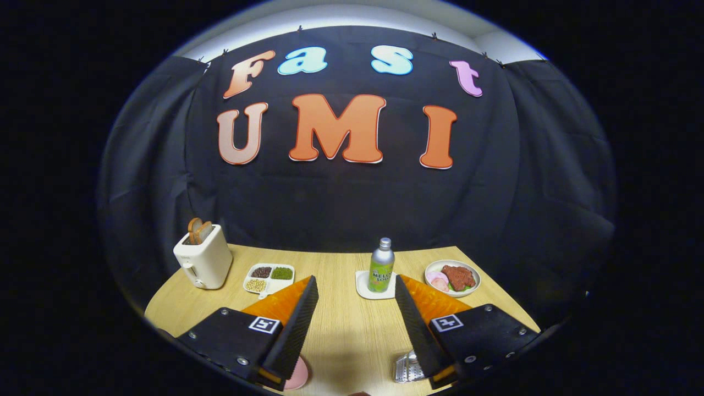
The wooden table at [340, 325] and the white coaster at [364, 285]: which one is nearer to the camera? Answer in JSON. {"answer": "wooden table"}
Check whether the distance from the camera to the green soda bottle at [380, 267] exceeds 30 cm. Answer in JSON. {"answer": true}
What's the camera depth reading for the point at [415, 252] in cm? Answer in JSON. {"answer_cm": 66.6}
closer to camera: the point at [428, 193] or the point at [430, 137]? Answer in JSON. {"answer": "point at [430, 137]"}
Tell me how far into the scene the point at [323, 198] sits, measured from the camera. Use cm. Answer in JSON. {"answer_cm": 70.3}
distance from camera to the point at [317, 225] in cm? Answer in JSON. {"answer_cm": 74.9}
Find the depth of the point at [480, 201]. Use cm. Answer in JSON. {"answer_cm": 70.6}
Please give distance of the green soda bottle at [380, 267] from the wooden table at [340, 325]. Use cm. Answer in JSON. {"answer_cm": 19.6}
